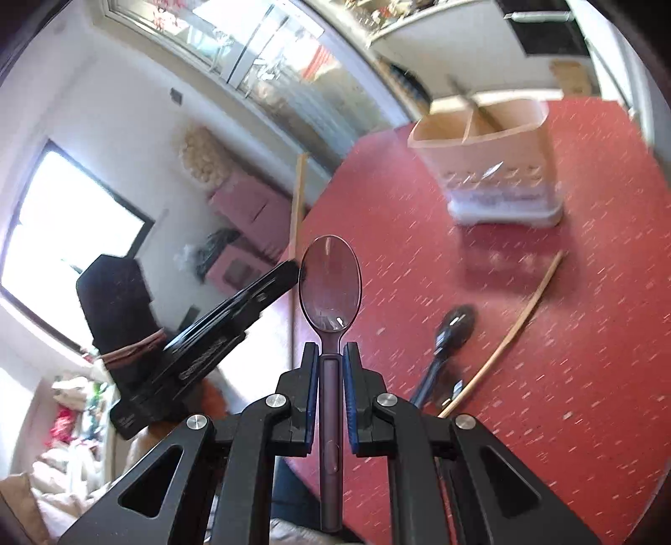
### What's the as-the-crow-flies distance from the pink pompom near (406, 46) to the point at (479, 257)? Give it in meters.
Not in this picture.

### Check whether the camera can see a dark translucent spoon. (Y/N)
Y.

### Give a pixel on the holder, and its distance along the optical axis in meters.
(490, 168), 0.195 m

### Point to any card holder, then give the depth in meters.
Not in this picture.

### Give the pixel coordinates of a black spoon.
(453, 331)

